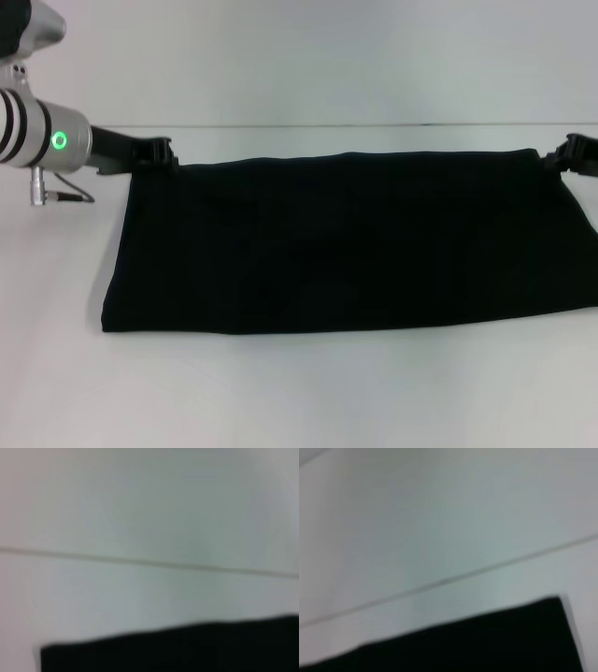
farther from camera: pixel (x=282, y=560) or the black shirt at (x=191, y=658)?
Pixel (x=282, y=560)

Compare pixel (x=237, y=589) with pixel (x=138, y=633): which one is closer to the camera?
Pixel (x=138, y=633)

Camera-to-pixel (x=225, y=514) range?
454 millimeters

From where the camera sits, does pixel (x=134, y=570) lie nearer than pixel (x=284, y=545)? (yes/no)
Yes

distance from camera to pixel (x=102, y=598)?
296 millimeters

